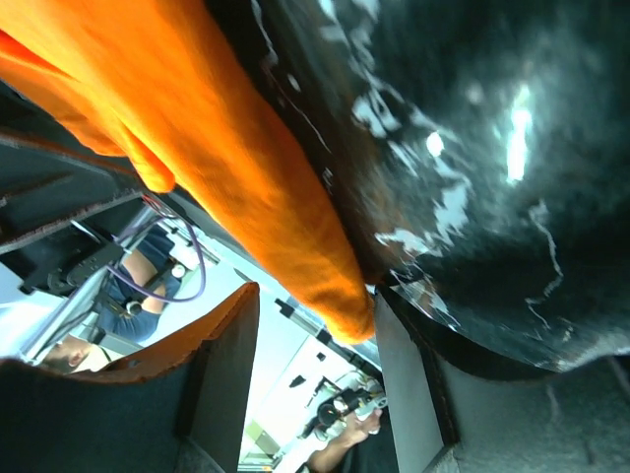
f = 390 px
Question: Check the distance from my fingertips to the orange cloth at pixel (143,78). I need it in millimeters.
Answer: ~101 millimeters

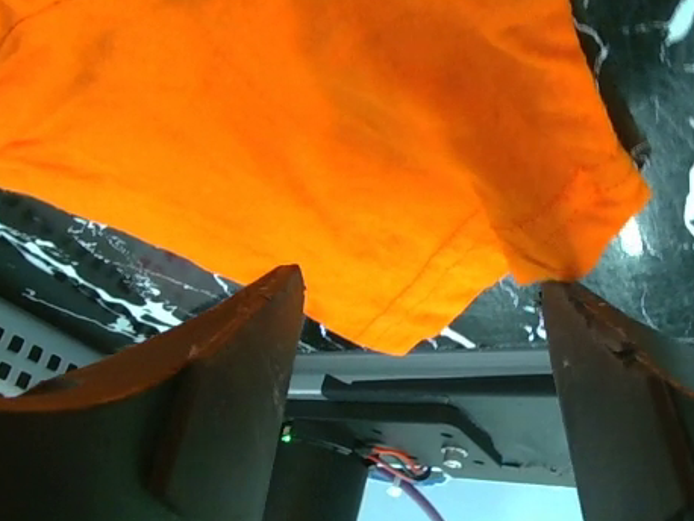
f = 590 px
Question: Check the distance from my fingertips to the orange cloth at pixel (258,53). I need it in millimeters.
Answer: ~66 millimeters

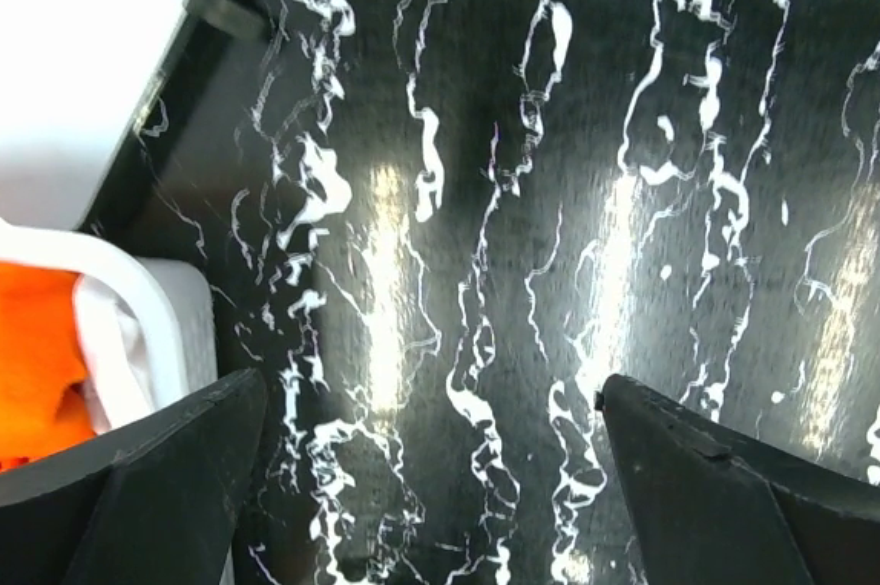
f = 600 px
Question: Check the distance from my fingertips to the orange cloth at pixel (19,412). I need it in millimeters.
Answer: ~154 millimeters

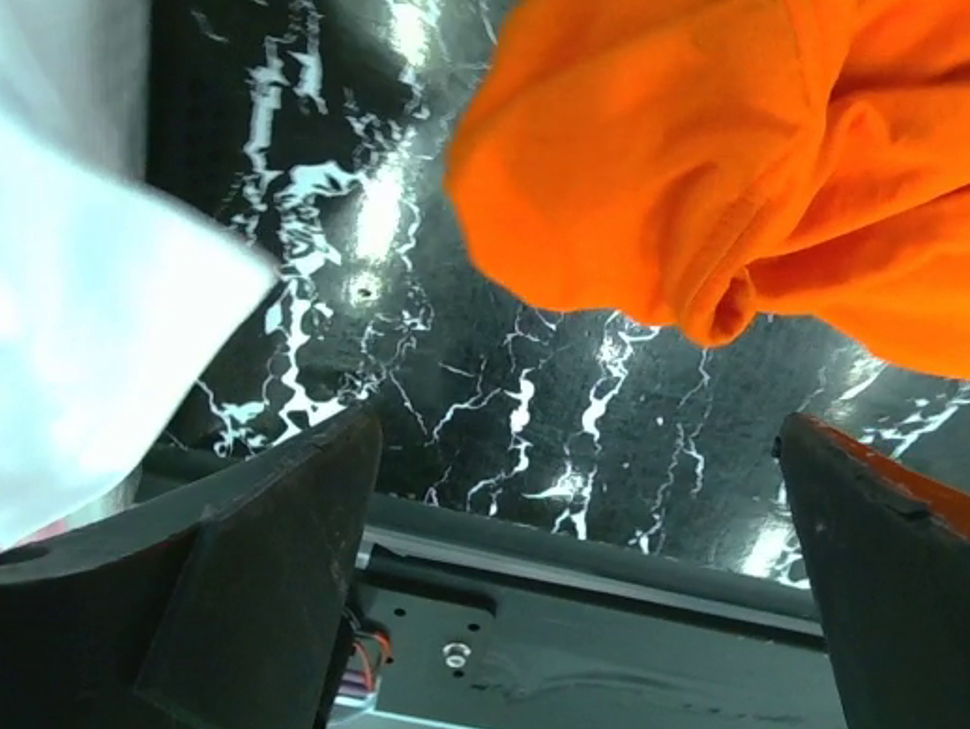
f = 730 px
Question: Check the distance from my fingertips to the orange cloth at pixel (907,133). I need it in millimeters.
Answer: ~154 millimeters

